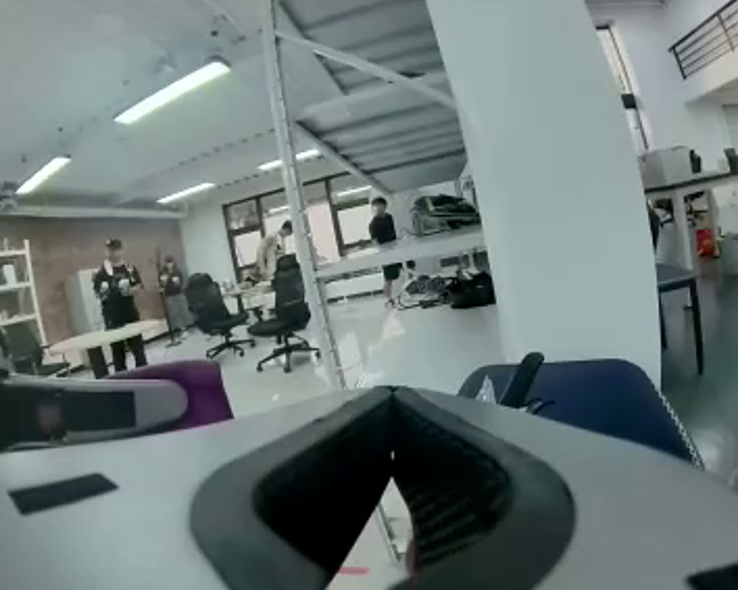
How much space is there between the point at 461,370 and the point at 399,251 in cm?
44.5

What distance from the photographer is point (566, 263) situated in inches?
17.14

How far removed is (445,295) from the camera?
1.771 meters

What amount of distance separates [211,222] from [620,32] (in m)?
8.147

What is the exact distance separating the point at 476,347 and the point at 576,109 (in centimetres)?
84.1

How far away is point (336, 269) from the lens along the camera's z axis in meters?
0.773

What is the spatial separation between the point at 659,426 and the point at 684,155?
1.901m

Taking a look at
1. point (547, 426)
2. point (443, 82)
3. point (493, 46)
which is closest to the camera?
point (547, 426)

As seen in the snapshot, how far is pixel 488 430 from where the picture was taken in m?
0.082

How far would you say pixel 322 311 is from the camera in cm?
79.2

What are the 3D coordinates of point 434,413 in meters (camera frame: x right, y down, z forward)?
(0.019, 0.036, 0.094)

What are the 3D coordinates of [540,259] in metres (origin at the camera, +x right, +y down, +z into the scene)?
(0.267, -0.048, 0.446)

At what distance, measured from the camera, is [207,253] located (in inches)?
195.99

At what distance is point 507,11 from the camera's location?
1.182 ft

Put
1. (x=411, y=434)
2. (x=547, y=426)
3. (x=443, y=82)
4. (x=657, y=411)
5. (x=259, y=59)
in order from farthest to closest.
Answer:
(x=259, y=59) > (x=443, y=82) > (x=657, y=411) > (x=411, y=434) > (x=547, y=426)

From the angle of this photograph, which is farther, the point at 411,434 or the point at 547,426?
the point at 411,434

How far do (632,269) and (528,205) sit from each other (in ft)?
0.679

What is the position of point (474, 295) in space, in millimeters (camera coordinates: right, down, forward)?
(525, 10, 1531)

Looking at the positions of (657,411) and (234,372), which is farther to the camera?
(234,372)

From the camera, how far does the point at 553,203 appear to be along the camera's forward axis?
1.376 ft

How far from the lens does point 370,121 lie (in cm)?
90.7

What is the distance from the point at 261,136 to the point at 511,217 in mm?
4783

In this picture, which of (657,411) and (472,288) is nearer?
(657,411)
